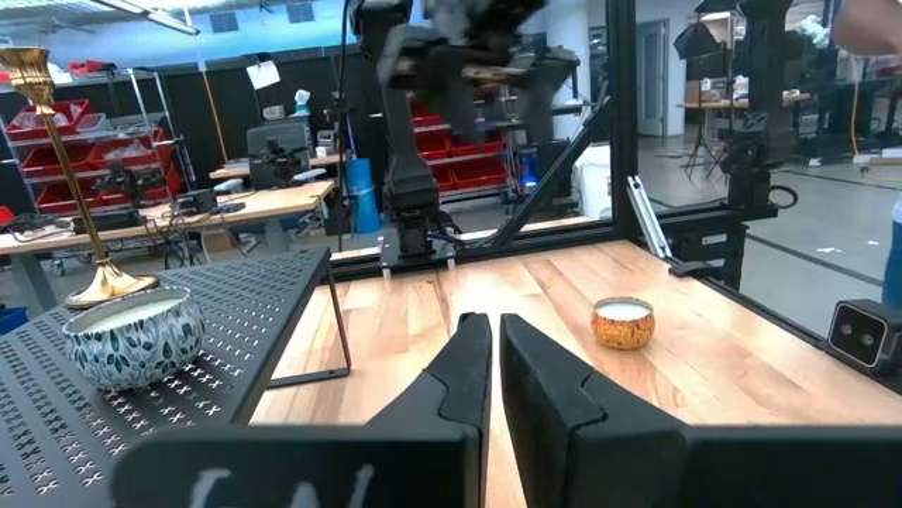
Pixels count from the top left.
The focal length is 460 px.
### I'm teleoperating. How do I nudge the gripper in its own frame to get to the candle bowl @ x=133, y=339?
Left: 16.7 cm / down: 5.6 cm / forward: 9.6 cm.

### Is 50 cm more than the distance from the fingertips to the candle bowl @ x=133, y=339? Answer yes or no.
Yes.

